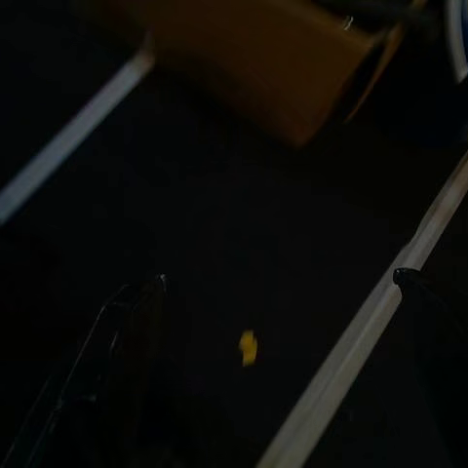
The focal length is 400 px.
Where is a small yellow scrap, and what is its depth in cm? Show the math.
Location: (247, 345)
Endpoints: (248, 330), (248, 366)
Size in pixels = 366 − 330 = 36 px
Real size ≈ 4.8 cm
Depth = focal length × real size ÷ size in pixels = 400 × 4.8 ÷ 36 = 53.3 cm
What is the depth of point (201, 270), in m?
0.56
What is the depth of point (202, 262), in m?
0.56
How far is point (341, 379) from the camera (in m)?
0.55
